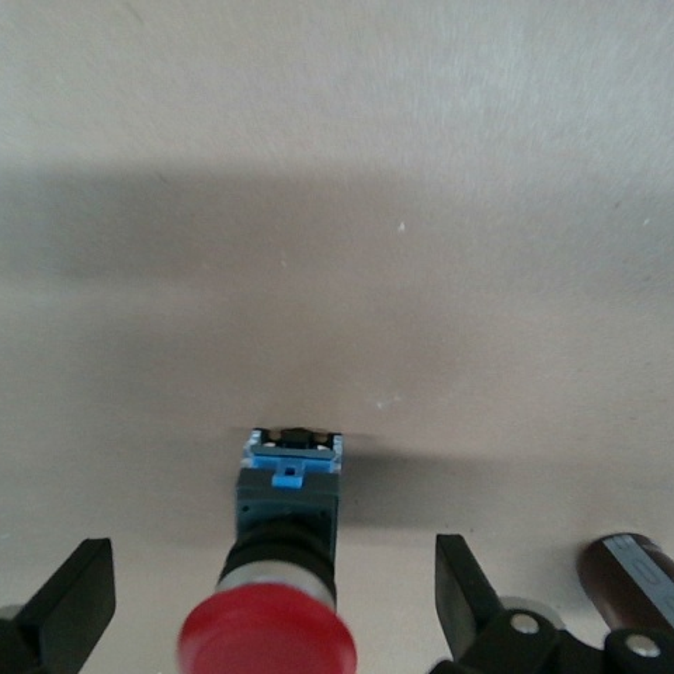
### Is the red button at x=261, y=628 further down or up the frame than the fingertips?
down

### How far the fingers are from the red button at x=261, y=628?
5.7 cm

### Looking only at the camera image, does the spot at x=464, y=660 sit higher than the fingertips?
no

